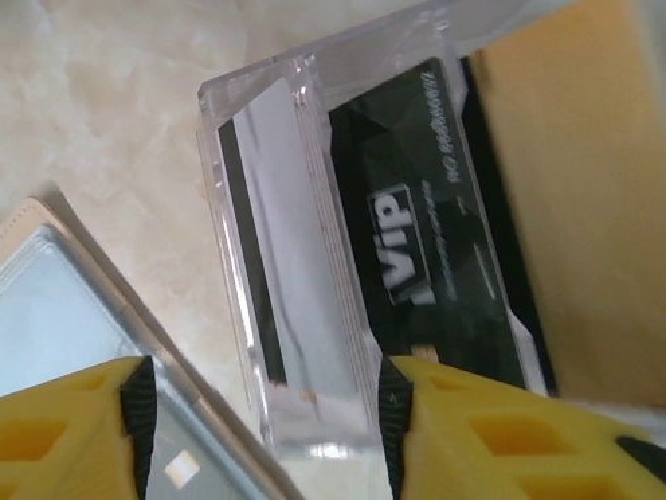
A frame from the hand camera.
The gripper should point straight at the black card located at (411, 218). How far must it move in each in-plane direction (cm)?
3.7 centimeters right and 0.6 centimeters up to line up with the black card located at (411, 218).
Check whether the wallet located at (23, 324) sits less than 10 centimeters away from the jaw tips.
Nope.
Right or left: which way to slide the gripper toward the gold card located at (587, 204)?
That's right.
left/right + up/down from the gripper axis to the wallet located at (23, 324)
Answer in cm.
The alignment correction needed for the wallet located at (23, 324) in the gripper's frame is 9.4 centimeters left and 6.5 centimeters down.
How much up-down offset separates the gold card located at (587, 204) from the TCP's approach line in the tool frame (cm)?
Target offset 2.0 centimeters up.
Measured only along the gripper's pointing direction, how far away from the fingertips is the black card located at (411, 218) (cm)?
4.8 centimeters ahead.
